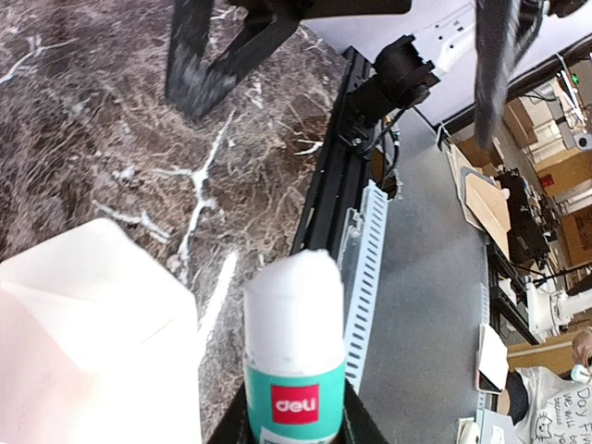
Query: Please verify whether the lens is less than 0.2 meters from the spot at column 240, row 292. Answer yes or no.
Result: no
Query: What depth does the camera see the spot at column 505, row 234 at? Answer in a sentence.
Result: It's roughly 0.720 meters from the lens.
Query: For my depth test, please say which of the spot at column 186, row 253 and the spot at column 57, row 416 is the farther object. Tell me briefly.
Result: Probably the spot at column 186, row 253.
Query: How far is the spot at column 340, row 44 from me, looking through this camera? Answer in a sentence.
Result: I'd estimate 0.596 meters.
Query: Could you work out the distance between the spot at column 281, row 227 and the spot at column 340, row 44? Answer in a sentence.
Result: That's roughly 0.488 meters.
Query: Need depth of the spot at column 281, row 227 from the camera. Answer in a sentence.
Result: The camera is 0.316 meters from the spot at column 281, row 227.
